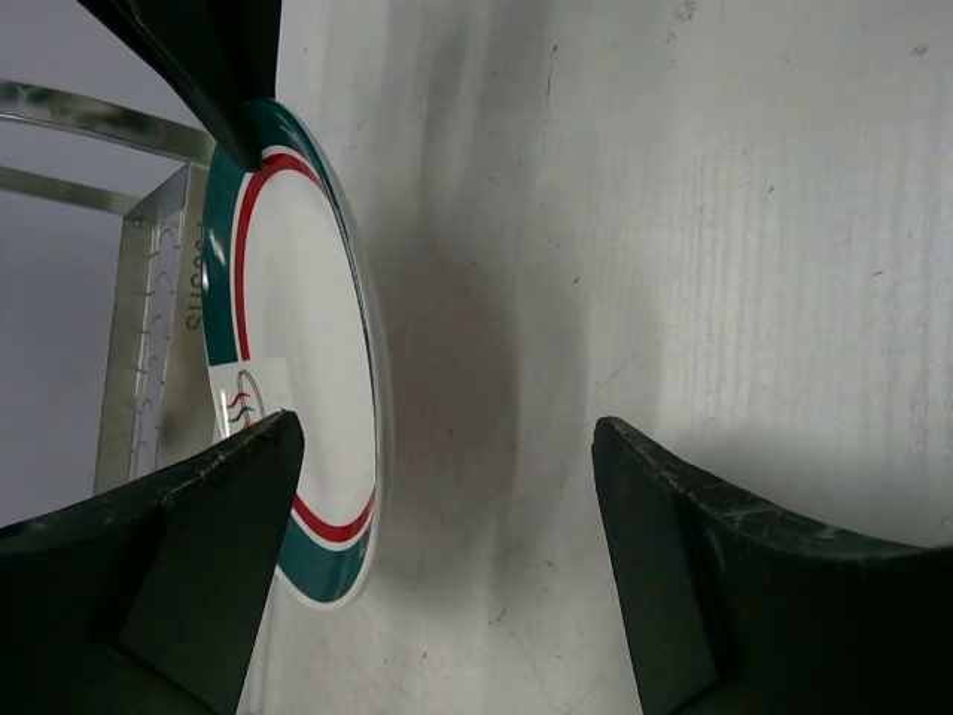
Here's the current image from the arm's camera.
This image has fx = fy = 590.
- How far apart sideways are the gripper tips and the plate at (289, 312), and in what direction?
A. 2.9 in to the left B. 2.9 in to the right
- A.
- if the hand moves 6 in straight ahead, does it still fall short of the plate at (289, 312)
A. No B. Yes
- A.
